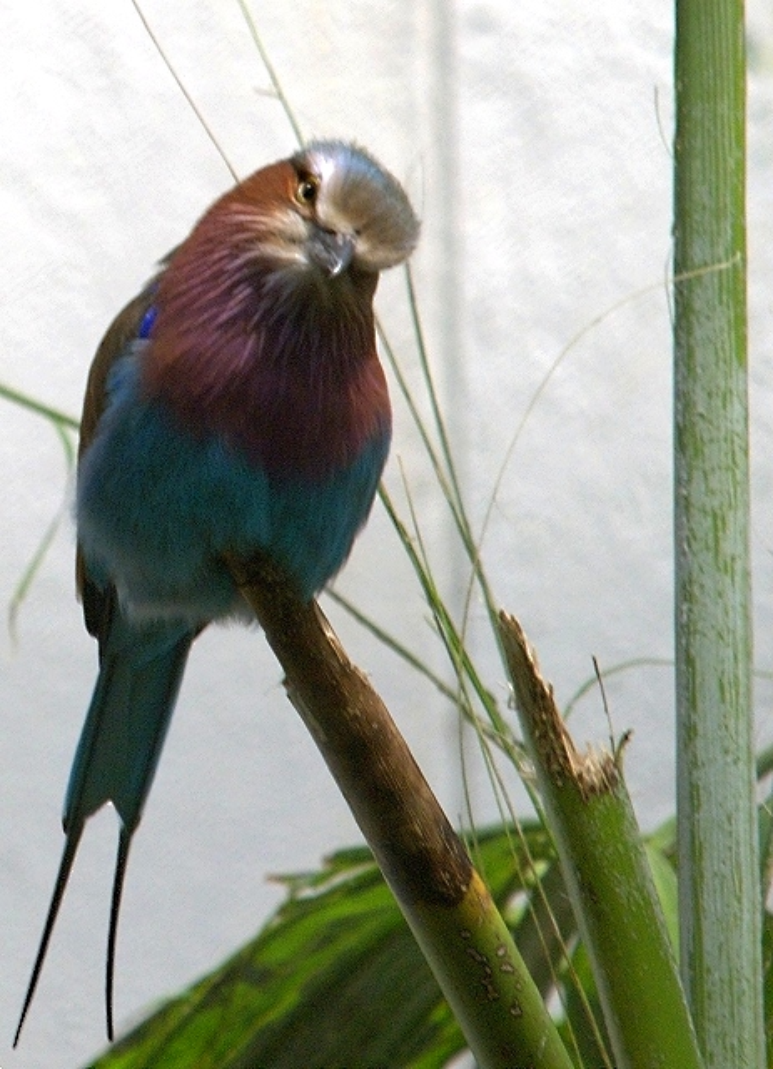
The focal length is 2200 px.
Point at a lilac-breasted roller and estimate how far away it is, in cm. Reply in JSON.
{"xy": [222, 448], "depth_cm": 74.4}
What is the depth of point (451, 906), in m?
0.599
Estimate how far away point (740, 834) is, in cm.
59.8
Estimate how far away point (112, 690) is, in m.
0.859
